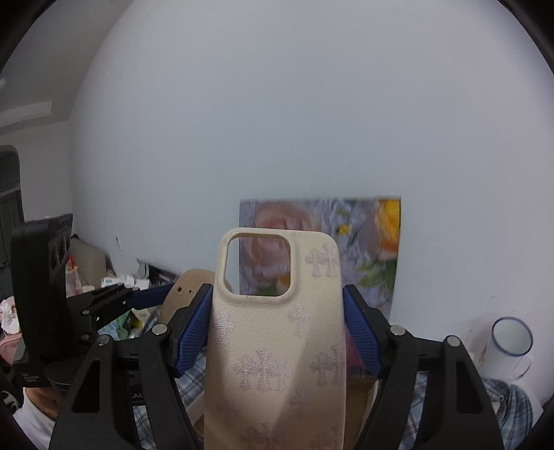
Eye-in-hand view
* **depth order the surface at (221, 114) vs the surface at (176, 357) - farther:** the surface at (221, 114)
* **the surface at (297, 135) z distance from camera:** 346 millimetres
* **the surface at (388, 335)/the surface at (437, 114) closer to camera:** the surface at (388, 335)
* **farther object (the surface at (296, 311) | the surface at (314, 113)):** the surface at (314, 113)
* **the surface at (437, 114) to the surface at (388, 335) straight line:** 345 millimetres
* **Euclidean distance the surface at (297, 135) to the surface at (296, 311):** 324 millimetres
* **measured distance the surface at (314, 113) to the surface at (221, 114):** 211 millimetres
